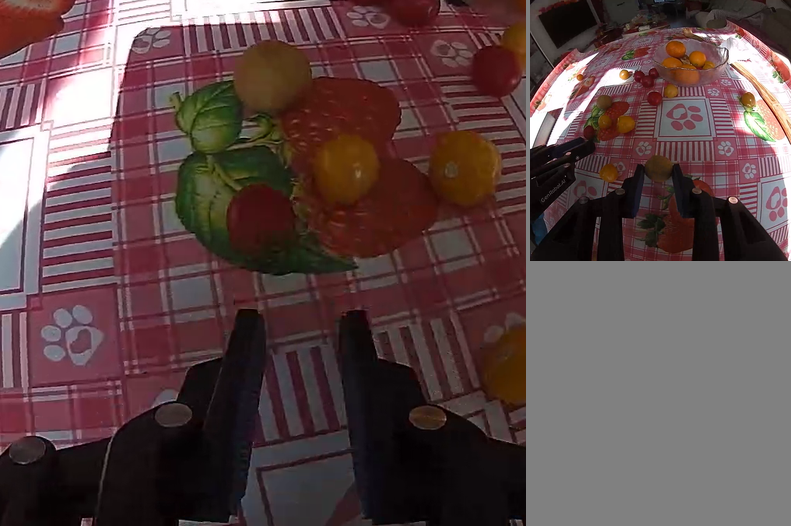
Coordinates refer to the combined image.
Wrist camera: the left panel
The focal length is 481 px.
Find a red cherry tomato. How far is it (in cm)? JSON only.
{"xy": [261, 213], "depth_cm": 14.7}
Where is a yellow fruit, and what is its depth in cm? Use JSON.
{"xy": [521, 363], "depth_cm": 11.1}
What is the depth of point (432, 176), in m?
0.151
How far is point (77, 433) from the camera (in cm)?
10.9
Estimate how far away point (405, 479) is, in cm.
6.5
